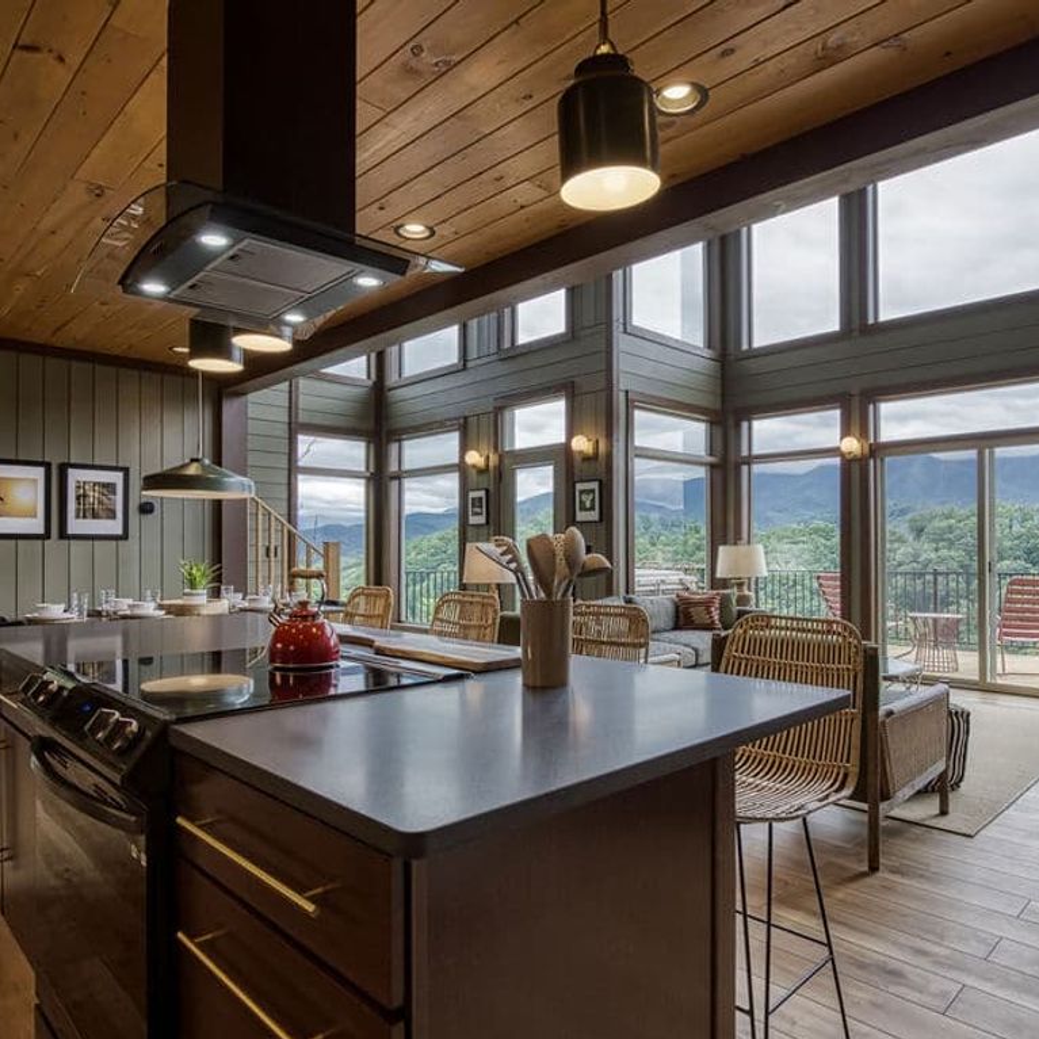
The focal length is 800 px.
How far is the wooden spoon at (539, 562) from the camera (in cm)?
165.9
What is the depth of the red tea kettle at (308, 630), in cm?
190.3
